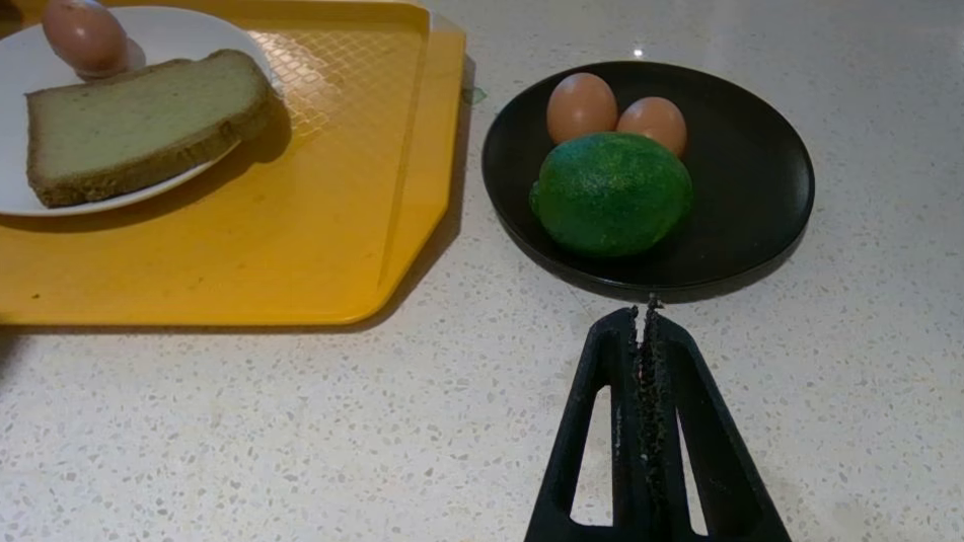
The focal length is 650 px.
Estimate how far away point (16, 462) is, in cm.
29.4
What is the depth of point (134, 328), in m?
0.334
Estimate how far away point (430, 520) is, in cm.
29.1
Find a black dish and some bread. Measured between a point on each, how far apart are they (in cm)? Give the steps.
Black dish: at (736, 236), depth ≈ 37.7 cm
Bread: at (132, 128), depth ≈ 36.5 cm
Gap in the image plane ≈ 35.2 cm
Depth gap = 37.7 − 36.5 = 1.2 cm
Total distance = √(gap in the image plane² + depth gap²) = √(35.2² + 1.2²) = 35.2 cm
